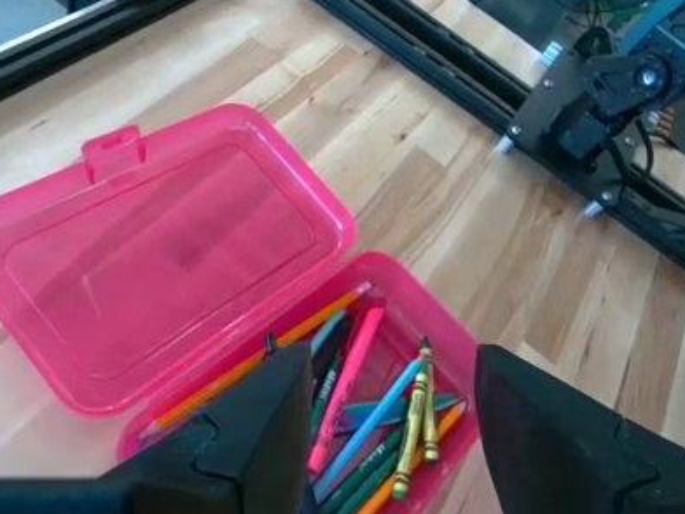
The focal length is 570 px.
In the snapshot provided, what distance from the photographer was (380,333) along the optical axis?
15.79 inches

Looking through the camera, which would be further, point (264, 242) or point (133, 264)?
point (264, 242)

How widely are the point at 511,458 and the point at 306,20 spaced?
559 mm

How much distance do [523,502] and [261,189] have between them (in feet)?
1.229

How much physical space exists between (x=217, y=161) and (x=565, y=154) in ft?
1.108

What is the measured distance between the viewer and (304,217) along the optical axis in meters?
0.425

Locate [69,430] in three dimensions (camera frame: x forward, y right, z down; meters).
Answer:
(0.306, -0.149, 0.095)

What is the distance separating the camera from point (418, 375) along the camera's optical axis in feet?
1.246

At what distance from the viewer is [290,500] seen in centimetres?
7.8

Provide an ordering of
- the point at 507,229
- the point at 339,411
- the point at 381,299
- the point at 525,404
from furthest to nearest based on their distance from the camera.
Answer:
the point at 507,229 > the point at 381,299 > the point at 339,411 > the point at 525,404

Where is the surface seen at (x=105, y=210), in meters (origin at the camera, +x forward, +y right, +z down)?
(0.382, -0.159, -0.031)

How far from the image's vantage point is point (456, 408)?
37.8cm

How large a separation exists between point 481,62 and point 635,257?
25.4 centimetres

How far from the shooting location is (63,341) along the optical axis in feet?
1.084

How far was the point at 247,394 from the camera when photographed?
3.19 inches

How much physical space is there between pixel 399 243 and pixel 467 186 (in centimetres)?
10.8

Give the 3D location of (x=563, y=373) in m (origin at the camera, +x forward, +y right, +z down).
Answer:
(0.436, 0.173, 0.091)

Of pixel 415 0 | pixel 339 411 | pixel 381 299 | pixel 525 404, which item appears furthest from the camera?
pixel 415 0

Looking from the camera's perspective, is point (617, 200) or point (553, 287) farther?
point (617, 200)

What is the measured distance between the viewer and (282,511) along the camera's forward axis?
73mm

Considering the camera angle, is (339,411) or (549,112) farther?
(549,112)

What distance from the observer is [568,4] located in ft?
8.585

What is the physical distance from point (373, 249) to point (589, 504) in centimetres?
38.1
